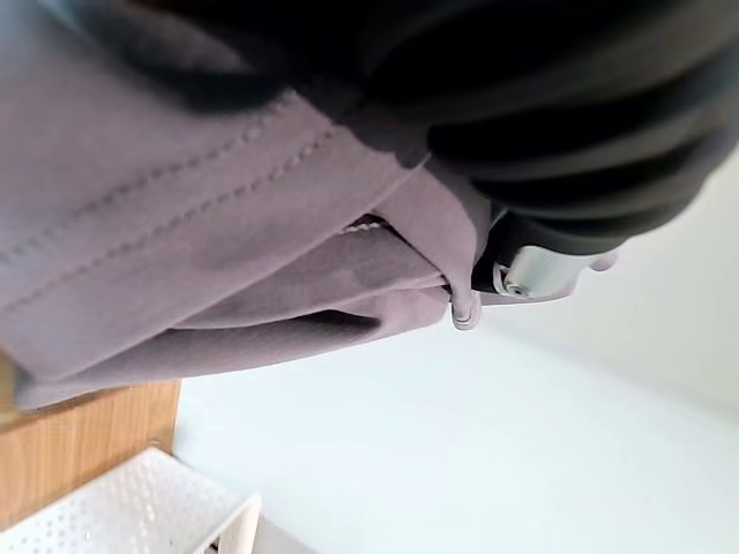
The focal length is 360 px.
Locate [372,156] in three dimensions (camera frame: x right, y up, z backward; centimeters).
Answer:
(-0.1, 2.6, -6.6)

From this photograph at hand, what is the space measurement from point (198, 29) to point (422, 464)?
53.0 centimetres

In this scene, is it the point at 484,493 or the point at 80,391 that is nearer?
the point at 80,391

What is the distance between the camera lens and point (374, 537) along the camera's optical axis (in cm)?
46.3

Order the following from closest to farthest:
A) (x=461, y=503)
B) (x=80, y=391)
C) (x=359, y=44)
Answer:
1. (x=359, y=44)
2. (x=80, y=391)
3. (x=461, y=503)

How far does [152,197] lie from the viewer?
0.056 meters

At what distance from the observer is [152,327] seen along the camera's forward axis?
0.068 m

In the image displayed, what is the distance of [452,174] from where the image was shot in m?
0.078

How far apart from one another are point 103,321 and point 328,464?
502mm

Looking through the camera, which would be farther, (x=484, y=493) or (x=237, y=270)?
(x=484, y=493)

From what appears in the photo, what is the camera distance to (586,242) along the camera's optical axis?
0.087 meters

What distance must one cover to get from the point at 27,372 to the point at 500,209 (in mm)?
109

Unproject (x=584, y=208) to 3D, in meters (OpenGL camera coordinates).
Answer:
(0.039, 0.017, -0.069)

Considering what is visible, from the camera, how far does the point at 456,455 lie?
500 millimetres

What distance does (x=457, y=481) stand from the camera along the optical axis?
48.5 centimetres

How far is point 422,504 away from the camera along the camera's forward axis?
1.558 ft

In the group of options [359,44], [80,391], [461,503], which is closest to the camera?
[359,44]

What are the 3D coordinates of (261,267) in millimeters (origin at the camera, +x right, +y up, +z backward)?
(-23, 6, -71)

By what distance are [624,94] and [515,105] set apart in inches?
0.56

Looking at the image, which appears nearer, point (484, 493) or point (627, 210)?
point (627, 210)

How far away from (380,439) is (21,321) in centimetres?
50.3

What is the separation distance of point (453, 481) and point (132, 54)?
53.5cm

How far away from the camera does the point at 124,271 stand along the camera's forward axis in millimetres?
60
